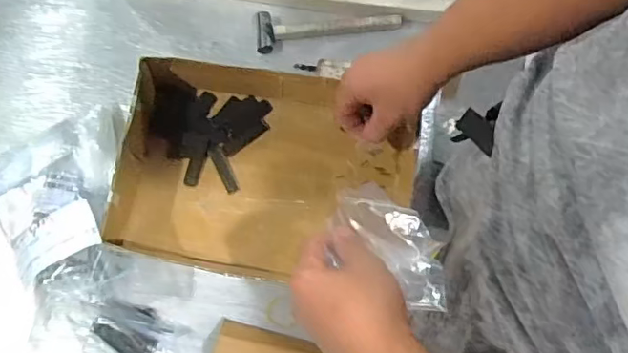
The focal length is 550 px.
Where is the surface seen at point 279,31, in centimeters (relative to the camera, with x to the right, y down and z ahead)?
(-4.3, -17.9, 67.7)

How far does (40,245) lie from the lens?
52.7 centimetres

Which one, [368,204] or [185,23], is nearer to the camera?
[368,204]

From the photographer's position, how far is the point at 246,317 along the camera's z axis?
596 millimetres

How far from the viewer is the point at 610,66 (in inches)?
11.88

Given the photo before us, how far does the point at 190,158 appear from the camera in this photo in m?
0.631

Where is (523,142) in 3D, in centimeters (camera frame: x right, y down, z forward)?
(14.1, -2.3, 36.7)

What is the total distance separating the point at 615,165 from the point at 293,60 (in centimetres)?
47.2

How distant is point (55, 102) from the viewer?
2.189ft

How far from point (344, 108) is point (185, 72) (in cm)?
19.9

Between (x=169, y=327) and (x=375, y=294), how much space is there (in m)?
0.303

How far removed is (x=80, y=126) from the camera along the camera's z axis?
62.4cm

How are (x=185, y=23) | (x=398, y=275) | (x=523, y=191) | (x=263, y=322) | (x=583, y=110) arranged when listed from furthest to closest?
(x=185, y=23), (x=263, y=322), (x=398, y=275), (x=523, y=191), (x=583, y=110)

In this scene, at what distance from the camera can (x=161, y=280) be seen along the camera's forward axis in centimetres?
60.7

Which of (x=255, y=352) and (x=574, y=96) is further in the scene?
(x=255, y=352)

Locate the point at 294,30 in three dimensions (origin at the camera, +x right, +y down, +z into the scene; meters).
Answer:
(-0.024, -0.182, 0.677)

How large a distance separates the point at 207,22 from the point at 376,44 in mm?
216

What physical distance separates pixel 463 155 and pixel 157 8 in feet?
1.422

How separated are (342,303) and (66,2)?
1.873 feet

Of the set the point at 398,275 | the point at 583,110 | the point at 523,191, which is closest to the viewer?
the point at 583,110

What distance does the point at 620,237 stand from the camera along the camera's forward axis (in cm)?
23.8

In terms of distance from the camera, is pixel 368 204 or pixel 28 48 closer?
pixel 368 204

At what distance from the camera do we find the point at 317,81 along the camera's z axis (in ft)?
1.992
